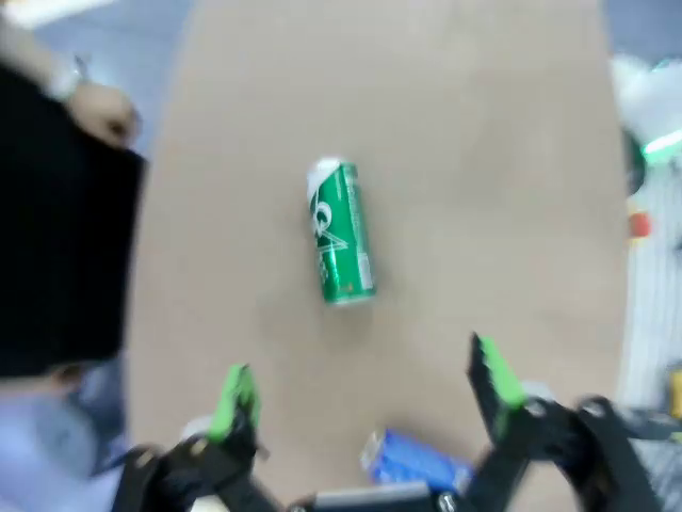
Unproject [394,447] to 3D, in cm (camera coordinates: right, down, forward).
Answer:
(5.2, 18.0, 34.4)

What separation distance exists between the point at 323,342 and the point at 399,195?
0.565ft

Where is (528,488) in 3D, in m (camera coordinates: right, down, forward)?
(0.225, 0.273, 0.372)

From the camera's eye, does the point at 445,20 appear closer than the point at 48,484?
Yes

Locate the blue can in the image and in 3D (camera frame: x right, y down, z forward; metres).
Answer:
(410,464), at (0.067, 0.196, 0.335)

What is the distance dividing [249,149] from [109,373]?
1.122 m

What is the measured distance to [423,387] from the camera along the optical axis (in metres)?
0.385

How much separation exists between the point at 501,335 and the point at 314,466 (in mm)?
248

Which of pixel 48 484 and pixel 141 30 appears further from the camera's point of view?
pixel 141 30

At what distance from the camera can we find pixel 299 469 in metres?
0.382

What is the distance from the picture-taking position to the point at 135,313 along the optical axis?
0.399 m

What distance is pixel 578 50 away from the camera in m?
0.407

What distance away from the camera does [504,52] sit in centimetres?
41.0

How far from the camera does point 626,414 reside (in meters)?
0.493

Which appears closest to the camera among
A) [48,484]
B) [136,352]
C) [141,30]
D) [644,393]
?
[136,352]

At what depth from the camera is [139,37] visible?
1348 millimetres

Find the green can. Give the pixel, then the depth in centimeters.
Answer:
(341,230), 34.6 centimeters

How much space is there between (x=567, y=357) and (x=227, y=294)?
15.24 inches

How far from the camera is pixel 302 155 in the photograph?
40.6cm
